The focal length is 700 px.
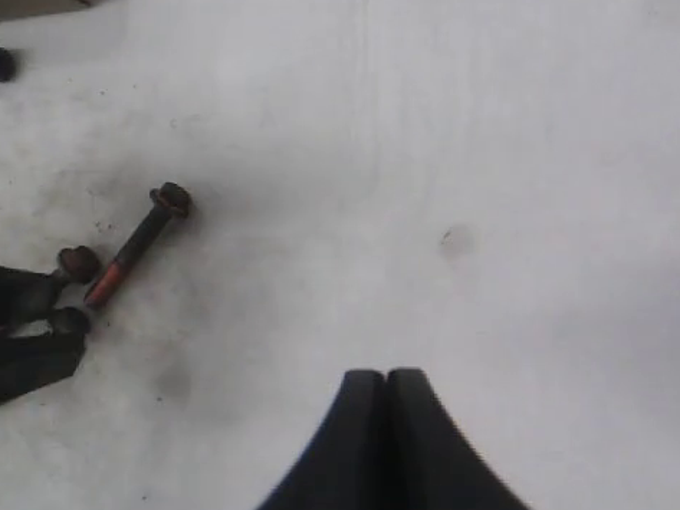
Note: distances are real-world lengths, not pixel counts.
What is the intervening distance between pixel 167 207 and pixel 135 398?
9.5 cm

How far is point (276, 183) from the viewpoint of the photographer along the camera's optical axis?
0.339 metres

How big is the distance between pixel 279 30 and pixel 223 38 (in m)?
0.030

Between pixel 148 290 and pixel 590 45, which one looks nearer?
pixel 590 45

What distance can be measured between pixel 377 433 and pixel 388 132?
0.243 m

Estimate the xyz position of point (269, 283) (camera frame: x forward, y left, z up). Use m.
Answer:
(0.338, 0.033, -0.014)

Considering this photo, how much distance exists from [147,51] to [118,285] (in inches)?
4.72

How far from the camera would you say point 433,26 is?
0.319 metres

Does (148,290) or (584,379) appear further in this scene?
(148,290)

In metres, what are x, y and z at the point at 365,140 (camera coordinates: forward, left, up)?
(0.327, -0.012, 0.054)

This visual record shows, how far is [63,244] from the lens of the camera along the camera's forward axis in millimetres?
373

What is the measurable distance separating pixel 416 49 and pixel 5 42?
0.228 metres

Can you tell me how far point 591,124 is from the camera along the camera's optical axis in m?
0.296

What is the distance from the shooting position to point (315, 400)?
0.328 metres

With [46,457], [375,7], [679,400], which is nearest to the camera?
[679,400]

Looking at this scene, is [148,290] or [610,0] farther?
[148,290]

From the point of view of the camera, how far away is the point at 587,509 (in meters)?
0.290

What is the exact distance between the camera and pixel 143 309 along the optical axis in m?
0.358

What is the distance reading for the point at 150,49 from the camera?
364 mm

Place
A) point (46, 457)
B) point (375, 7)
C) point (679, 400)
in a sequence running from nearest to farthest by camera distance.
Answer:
point (679, 400)
point (375, 7)
point (46, 457)

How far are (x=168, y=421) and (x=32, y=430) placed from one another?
0.250 feet

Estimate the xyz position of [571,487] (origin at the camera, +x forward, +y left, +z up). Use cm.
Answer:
(29.2, -9.6, -9.6)

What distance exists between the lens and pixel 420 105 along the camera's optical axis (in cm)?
31.9
